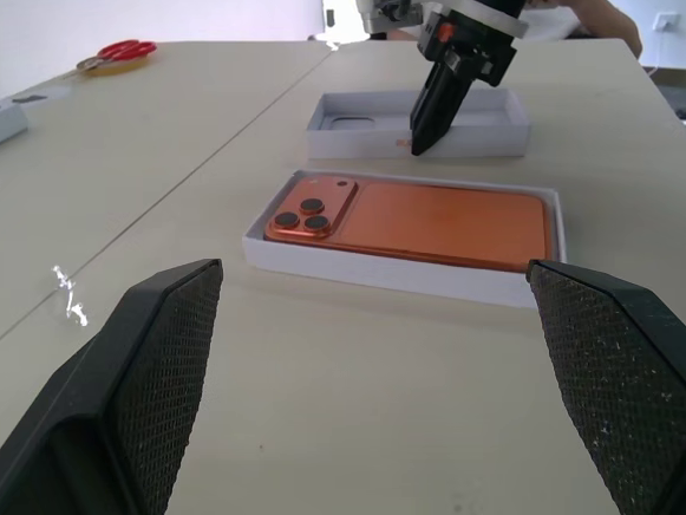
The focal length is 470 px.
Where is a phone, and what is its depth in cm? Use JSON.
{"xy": [498, 230], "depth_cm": 25.6}
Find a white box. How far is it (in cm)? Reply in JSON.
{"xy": [495, 287], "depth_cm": 23.5}
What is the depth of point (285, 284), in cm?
26.9
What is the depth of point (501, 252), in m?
0.240
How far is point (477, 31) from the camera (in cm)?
31.2
